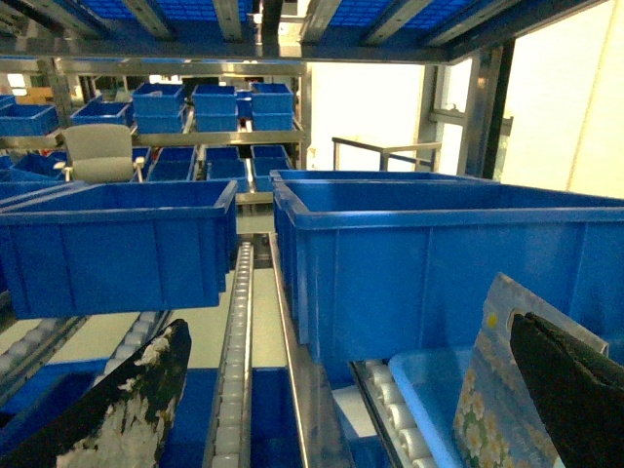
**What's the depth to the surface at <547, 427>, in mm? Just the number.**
89

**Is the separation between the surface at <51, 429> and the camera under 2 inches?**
nope

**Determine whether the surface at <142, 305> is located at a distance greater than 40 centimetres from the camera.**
yep

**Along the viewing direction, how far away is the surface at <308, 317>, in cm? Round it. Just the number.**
42

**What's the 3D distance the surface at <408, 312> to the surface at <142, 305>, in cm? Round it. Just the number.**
43

